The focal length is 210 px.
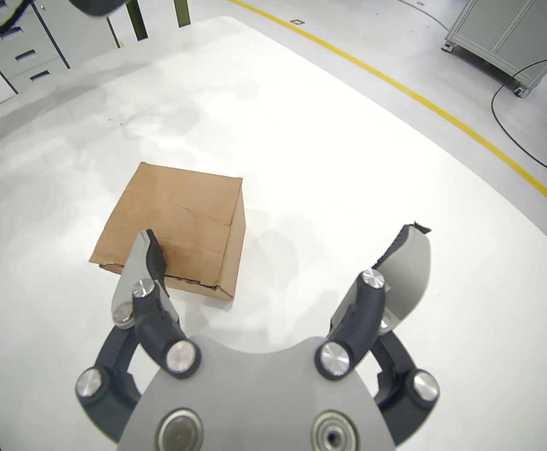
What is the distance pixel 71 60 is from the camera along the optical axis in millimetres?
1284

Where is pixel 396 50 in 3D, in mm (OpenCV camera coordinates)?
(1328, -1644, 1809)

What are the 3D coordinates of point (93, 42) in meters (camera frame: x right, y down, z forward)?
(-1.165, -1.246, 1.317)

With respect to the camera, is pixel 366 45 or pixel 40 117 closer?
pixel 40 117

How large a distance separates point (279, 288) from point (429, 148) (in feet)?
0.985

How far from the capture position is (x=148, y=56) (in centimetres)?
36.8

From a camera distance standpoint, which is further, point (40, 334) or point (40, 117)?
point (40, 117)

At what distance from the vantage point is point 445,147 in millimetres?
1215

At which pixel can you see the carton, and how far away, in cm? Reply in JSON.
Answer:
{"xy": [170, 223], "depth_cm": 12.8}

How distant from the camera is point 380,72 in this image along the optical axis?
1.597 m

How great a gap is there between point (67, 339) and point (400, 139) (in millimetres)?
456

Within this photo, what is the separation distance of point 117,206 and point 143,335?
97 millimetres

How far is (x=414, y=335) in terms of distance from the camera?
180 millimetres

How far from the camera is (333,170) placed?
25.9 cm

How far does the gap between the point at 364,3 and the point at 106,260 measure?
400.5cm

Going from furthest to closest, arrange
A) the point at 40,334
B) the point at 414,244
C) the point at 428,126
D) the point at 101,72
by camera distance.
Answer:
the point at 428,126
the point at 101,72
the point at 40,334
the point at 414,244

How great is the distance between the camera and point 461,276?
0.668 ft

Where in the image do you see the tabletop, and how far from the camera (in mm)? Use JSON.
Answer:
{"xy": [342, 162], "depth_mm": 265}

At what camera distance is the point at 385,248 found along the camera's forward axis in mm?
217
